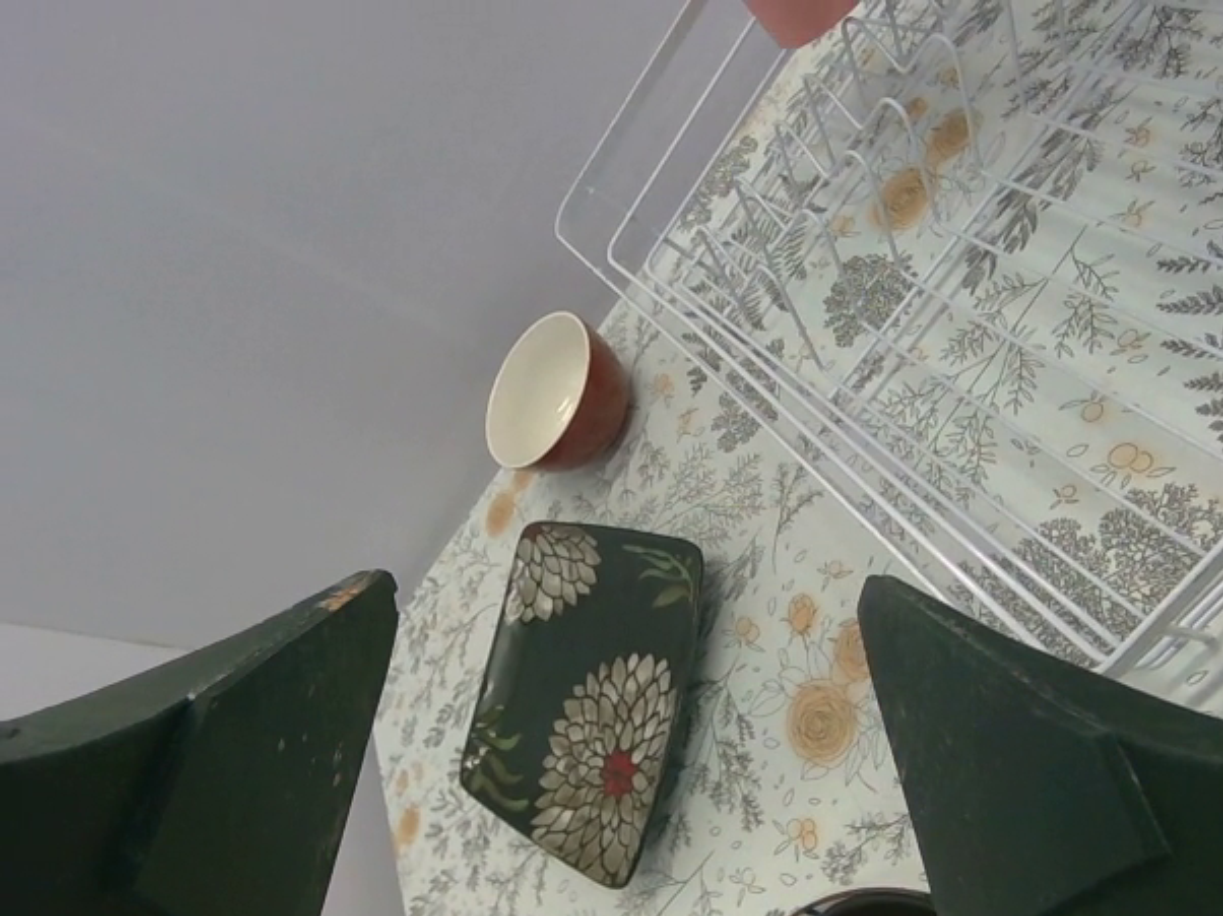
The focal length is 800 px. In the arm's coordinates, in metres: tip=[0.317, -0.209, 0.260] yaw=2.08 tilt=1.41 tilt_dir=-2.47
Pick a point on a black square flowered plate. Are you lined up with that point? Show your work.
Black square flowered plate: pixel (594, 648)
Going straight down, the gripper lands at: (1071, 750)
Error right in the image ~ -0.270 m
Error up in the image ~ 0.093 m
Image right, in the arm's axes = (cos(yaw), sin(yaw)) = (cos(2.08), sin(2.08)) = (-0.487, 0.873)
Image up, in the arm's axes = (-sin(yaw), cos(yaw)) = (-0.873, -0.487)
Move = error right * image right + error up * image up = -0.270 * (-0.487, 0.873) + 0.093 * (-0.873, -0.487) = (0.050, -0.281) m
New position = tip + move = (0.317, -0.209) + (0.050, -0.281) = (0.367, -0.490) m
Distance to move = sqrt(0.050**2 + (-0.281)**2) = 0.285 m
Lined up (within 0.02 m)? 0.285 >= 0.02, so no
